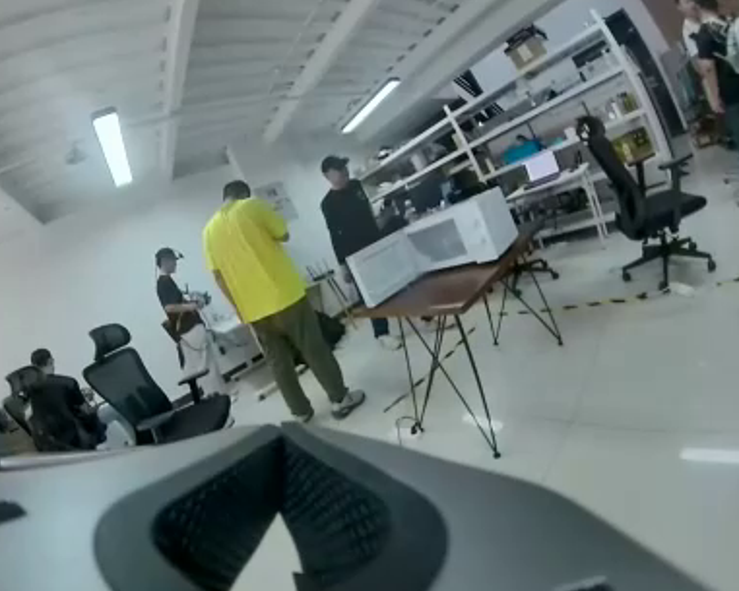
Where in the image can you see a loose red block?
I don't see the loose red block anywhere in the frame.
Find a microwave. Give the pixel, then the depth in m.
439,250, 1.43 m
Next, the distance between the point at 22,347 and the point at 167,84.
3.21 m
Guess how far the point at 305,165 is from the lens.
4.06 m.
